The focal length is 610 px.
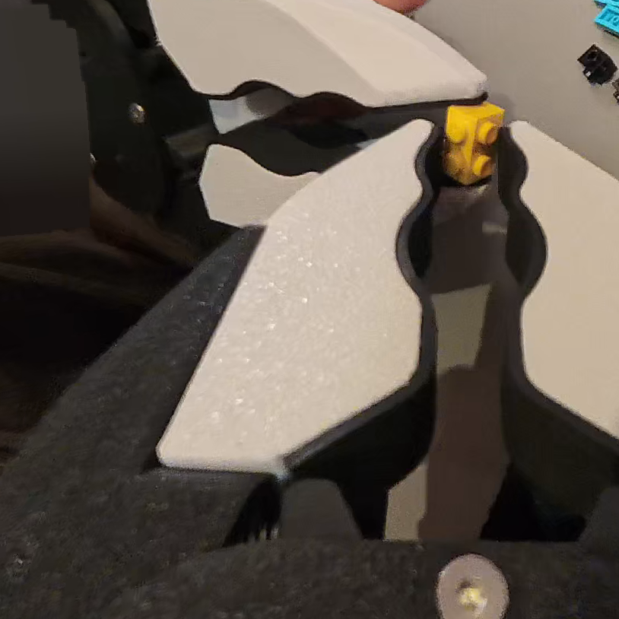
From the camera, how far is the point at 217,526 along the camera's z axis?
68 mm

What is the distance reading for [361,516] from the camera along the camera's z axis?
7.80 inches

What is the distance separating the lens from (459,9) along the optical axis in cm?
25.1

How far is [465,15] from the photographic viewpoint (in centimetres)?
24.7

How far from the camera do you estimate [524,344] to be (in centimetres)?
7.6

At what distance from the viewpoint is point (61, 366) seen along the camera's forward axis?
0.256 metres

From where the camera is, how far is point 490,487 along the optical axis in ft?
0.568

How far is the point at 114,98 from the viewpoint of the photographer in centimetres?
19.0
